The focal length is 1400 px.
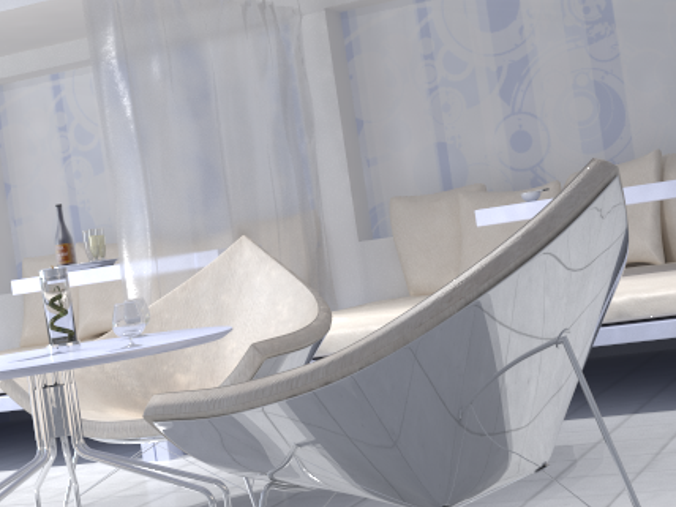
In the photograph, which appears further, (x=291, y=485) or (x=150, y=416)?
(x=291, y=485)

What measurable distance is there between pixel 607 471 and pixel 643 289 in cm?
106

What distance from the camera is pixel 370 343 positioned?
2.16 metres

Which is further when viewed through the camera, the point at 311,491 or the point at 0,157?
the point at 0,157

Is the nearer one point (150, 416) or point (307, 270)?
point (150, 416)

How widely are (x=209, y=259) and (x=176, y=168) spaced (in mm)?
438

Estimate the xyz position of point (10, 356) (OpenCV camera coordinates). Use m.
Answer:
(-0.77, 0.24, 3.34)

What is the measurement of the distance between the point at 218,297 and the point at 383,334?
7.07 ft

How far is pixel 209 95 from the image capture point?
19.2 feet

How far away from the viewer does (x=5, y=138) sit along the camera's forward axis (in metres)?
8.04

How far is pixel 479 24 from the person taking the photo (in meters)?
6.90

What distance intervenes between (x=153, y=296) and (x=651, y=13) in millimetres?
2836

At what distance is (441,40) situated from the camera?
698 cm

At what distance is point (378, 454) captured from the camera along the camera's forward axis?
2.27 meters

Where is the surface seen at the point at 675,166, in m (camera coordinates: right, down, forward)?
(1.52, -0.39, 6.27)

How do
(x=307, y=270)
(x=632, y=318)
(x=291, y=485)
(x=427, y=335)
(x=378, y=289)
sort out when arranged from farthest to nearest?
(x=378, y=289) → (x=307, y=270) → (x=632, y=318) → (x=291, y=485) → (x=427, y=335)

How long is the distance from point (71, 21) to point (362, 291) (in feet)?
6.51

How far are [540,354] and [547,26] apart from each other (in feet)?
15.2

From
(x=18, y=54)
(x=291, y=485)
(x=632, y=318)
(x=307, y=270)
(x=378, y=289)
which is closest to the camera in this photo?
(x=291, y=485)

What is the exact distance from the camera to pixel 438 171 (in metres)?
7.02

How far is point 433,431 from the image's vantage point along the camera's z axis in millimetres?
2265

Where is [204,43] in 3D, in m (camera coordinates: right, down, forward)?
(-0.56, -0.88, 5.87)

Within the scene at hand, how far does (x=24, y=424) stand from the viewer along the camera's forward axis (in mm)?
7531
